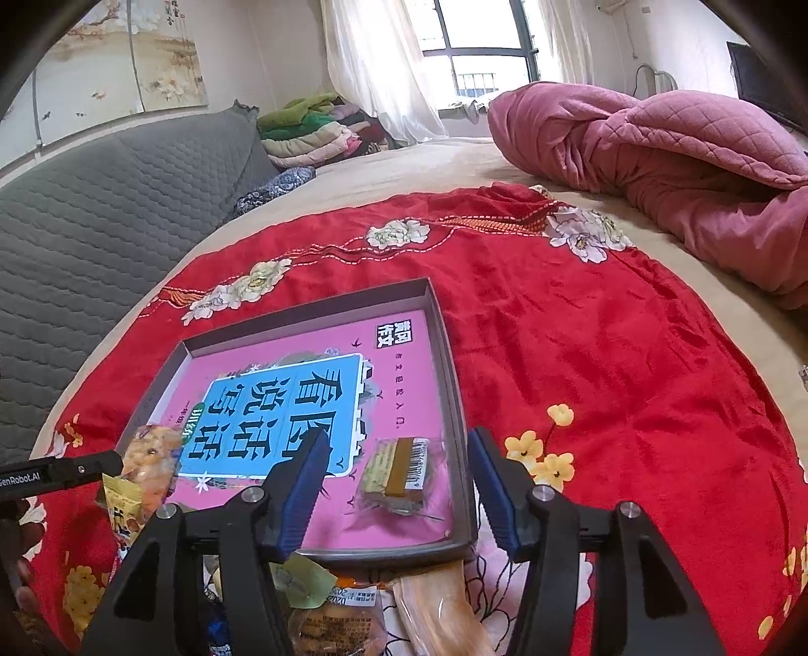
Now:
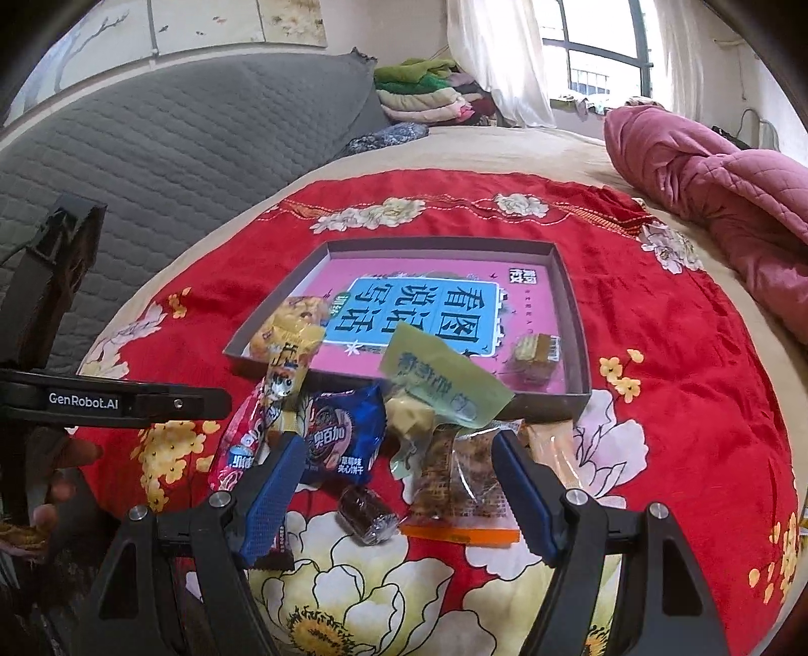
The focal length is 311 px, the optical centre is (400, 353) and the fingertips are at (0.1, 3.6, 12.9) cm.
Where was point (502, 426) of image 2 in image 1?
[351, 599]
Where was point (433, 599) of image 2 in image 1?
out of view
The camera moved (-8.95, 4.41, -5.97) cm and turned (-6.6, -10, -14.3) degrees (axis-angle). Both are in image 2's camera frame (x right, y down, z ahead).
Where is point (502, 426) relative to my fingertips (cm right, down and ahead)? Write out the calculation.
Same point in image 1: (351, 599)
Lens distortion: too large to triangulate
Depth ~ 17.7 cm
Right of the camera ~ 6.2 cm
Down from the camera ~ 4.4 cm
Offset = (right, down, depth) - fingertips = (6.2, 4.4, 17.7) - (0.1, 3.6, 12.9) = (6.1, 0.8, 4.8) cm
Is that point where the fingertips would close? no
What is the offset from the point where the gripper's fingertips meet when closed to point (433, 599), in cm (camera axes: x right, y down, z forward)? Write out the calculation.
Same point in image 1: out of view, so can't triangulate
Depth ~ 12.5 cm
Right of the camera ~ 1.7 cm
Down from the camera ~ 12.9 cm
Offset = (right, down, depth) - fingertips = (1.7, 12.9, 12.5) - (0.1, 3.6, 12.9) = (1.6, 9.3, -0.4) cm
Is that point where the fingertips would close? no
